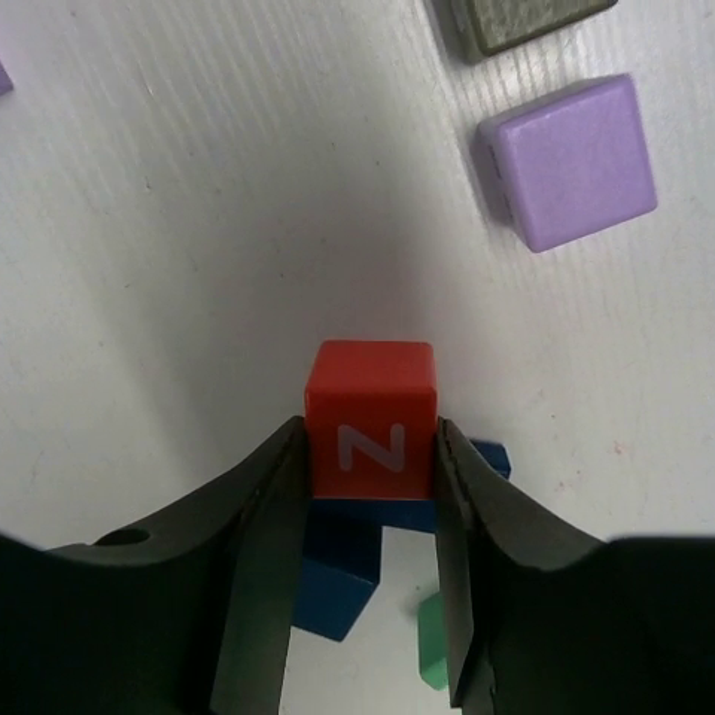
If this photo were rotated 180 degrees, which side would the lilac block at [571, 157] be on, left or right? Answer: left
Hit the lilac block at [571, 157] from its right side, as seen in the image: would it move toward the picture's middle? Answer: yes
